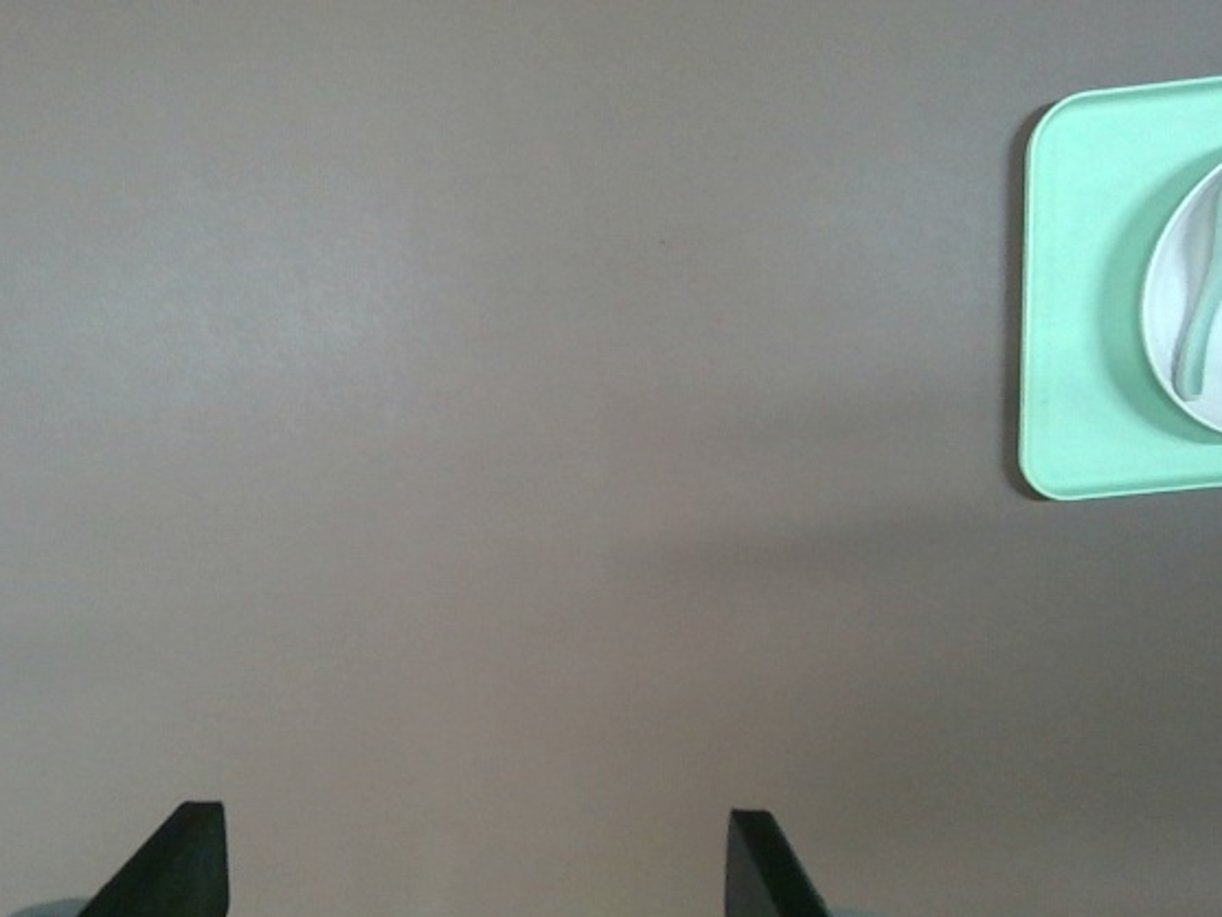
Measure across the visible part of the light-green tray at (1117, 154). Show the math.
Actual size ≈ 26.6 cm
Opposite edges: (1123, 88), (1123, 492)
Size in pixels = 492 - 88 = 404 px
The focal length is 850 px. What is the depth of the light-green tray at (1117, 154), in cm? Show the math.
Distance = focal length * actual size / size in pixels = 850 * 26.6 / 404 = 56.0 cm
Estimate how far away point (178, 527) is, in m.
0.62
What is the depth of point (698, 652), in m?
0.63
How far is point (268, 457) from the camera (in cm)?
60.8
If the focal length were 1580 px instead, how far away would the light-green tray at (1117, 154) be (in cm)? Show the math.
Distance = focal length * actual size / size in pixels = 1580 * 26.6 / 404 = 104.0 cm
